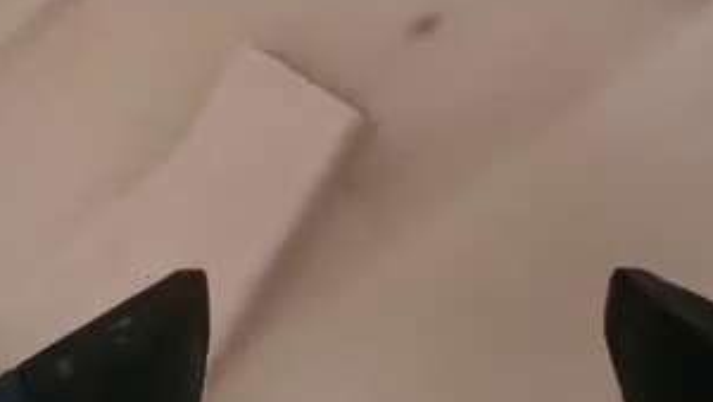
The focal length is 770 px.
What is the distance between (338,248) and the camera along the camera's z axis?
169mm

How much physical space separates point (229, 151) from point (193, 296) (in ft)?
0.255

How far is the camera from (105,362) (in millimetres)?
76

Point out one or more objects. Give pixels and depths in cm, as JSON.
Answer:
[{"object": "plain tan block", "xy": [269, 174], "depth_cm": 16.8}]

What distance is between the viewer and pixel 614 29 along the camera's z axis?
15.7 centimetres

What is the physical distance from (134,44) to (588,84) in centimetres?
10.0

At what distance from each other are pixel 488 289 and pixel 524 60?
4.9 cm

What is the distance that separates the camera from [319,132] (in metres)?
0.164

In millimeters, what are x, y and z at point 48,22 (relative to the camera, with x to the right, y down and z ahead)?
(-72, -42, 177)

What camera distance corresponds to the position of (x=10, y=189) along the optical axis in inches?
7.14

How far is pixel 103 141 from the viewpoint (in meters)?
0.177

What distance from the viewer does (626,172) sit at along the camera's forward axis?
0.520 ft

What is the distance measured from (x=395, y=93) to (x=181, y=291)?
3.23 inches

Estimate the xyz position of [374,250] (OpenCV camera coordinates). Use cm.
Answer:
(0.4, 1.1, 16.8)

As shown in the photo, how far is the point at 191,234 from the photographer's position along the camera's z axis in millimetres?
175
